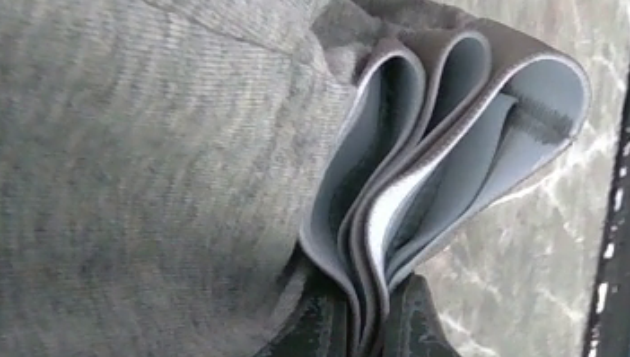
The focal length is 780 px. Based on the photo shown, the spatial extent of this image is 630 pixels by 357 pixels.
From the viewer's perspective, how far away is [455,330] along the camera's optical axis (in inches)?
8.26

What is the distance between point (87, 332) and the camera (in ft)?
0.311

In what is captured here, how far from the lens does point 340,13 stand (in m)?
0.121

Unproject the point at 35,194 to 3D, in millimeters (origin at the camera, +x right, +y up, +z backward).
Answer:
(-29, -2, -86)

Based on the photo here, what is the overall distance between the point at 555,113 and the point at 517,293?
0.125 meters

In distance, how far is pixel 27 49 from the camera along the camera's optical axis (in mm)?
78

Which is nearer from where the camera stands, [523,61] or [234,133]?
[234,133]

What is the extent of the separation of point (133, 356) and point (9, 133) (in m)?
0.033

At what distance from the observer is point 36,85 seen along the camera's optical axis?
0.262ft

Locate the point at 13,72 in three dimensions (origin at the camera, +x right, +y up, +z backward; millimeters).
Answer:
(-28, 10, -78)

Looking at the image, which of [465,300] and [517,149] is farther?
[465,300]

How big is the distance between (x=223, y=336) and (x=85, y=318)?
22 mm

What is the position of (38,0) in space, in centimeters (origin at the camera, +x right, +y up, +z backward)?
(-2.5, 1.7, -7.6)

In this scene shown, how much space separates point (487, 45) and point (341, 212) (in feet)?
0.116

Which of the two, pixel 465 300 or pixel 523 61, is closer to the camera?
pixel 523 61

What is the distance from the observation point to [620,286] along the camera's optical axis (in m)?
0.320

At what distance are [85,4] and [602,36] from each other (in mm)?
216

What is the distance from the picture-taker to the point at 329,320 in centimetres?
11.2

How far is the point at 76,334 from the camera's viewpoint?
0.094 m

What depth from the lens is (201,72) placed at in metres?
0.092

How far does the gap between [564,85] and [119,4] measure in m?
0.074

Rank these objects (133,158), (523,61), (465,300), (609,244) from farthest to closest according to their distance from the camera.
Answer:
(609,244), (465,300), (523,61), (133,158)

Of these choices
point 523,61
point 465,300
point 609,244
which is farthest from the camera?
point 609,244
